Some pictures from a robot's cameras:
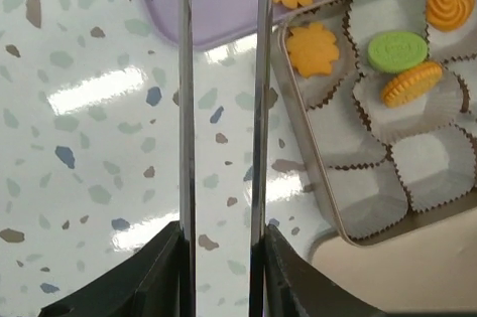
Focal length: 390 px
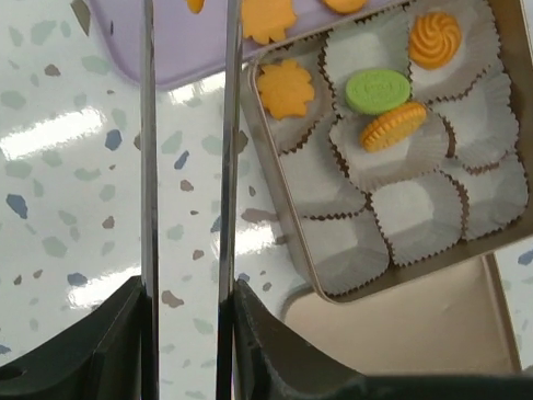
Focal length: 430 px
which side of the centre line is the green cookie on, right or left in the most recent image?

Right.

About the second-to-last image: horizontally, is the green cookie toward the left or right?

Right.

